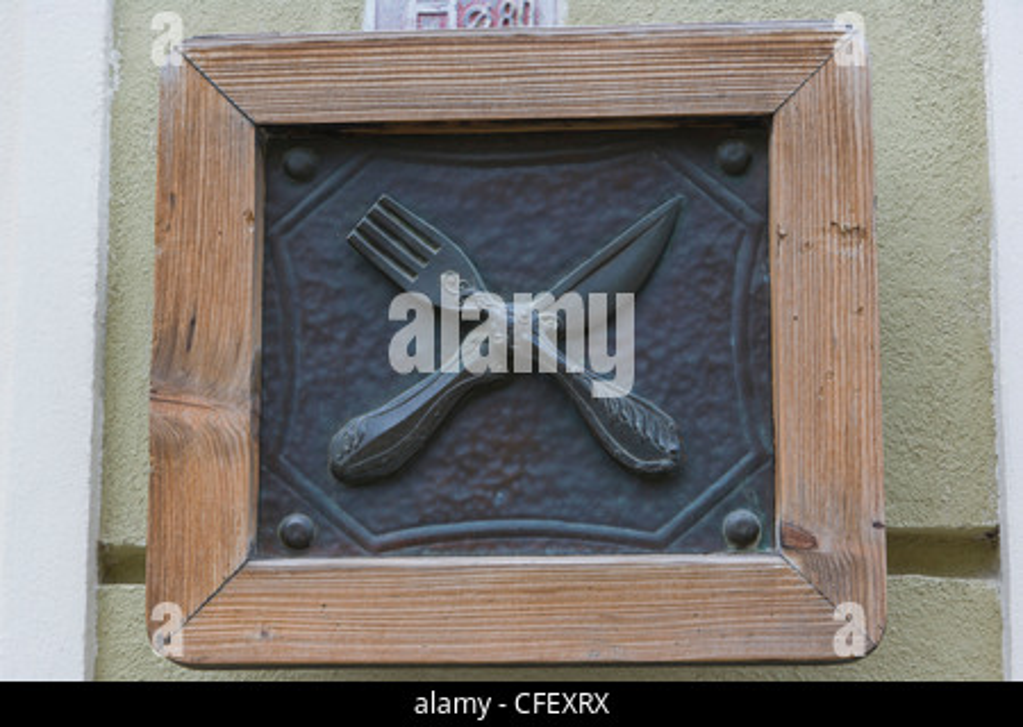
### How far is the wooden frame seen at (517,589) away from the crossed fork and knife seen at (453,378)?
0.119m

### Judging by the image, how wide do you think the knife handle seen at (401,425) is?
0.030m

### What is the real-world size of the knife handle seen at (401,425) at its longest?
0.107m

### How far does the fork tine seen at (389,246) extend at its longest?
0.041m

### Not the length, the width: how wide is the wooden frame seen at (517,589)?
0.384m

